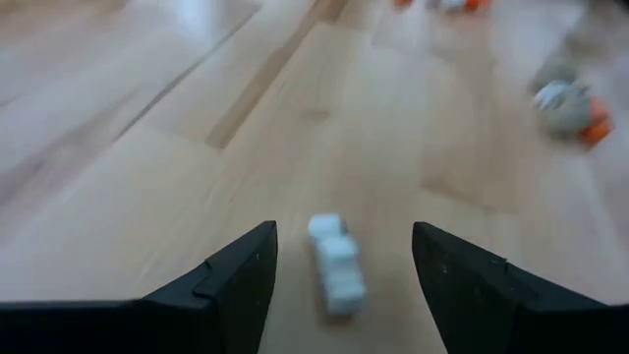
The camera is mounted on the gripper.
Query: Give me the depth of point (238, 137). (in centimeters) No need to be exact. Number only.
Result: 15
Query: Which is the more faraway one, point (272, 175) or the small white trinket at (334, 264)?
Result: point (272, 175)
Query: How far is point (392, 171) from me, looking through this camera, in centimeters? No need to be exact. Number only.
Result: 15
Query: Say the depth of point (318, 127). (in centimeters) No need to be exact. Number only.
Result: 16
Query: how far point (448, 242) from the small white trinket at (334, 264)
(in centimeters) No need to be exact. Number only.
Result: 3
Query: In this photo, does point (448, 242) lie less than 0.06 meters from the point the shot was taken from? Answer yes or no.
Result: No.
